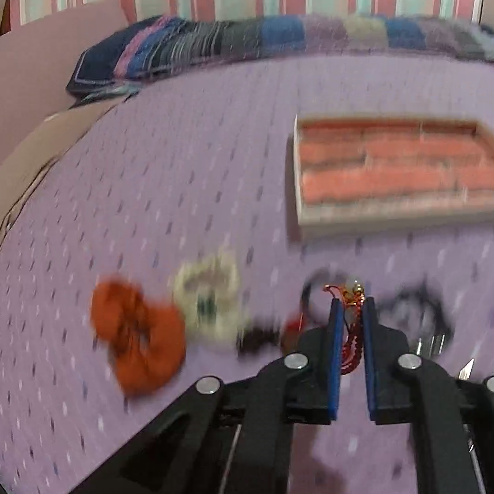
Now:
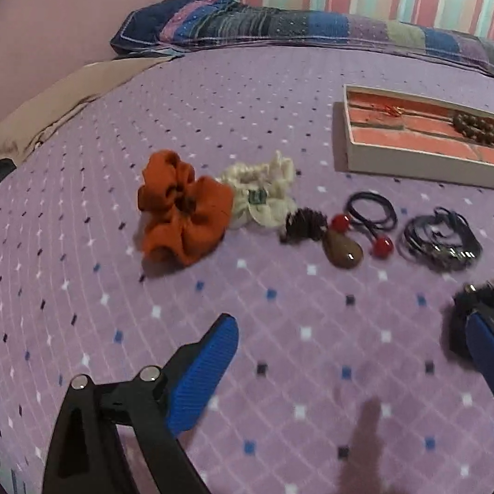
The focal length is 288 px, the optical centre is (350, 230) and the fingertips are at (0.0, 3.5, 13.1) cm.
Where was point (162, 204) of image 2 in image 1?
[118, 341]
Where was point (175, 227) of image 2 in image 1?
[135, 364]
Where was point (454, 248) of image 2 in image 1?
[423, 337]
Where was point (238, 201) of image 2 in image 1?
[188, 317]
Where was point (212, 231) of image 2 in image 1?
[170, 359]
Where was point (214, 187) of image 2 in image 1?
[160, 317]
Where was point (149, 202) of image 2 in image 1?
[106, 336]
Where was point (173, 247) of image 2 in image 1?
[138, 385]
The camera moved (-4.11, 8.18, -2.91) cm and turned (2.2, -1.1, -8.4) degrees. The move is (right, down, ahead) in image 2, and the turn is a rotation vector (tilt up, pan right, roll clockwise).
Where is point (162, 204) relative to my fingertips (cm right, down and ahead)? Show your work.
Match in image 1: (118, 341)
Lens distortion: too large to triangulate
Depth by eye ~ 17.8 cm
Right of the camera ~ -13.8 cm
Down from the camera ~ -1.9 cm
Offset = (right, down, depth) - fingertips = (-13.8, -1.9, 17.8) - (0.0, 3.5, 13.1) = (-13.8, -5.4, 4.7) cm
Between the fingers? no
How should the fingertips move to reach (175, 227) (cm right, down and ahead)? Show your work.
Match in image 1: (135, 364)
Lens distortion: too large to triangulate
Depth by eye ~ 17.6 cm
Right of the camera ~ -12.3 cm
Down from the camera ~ -0.2 cm
Offset = (right, down, depth) - fingertips = (-12.3, -0.2, 17.6) - (0.0, 3.5, 13.1) = (-12.3, -3.7, 4.5) cm
Between the fingers? no
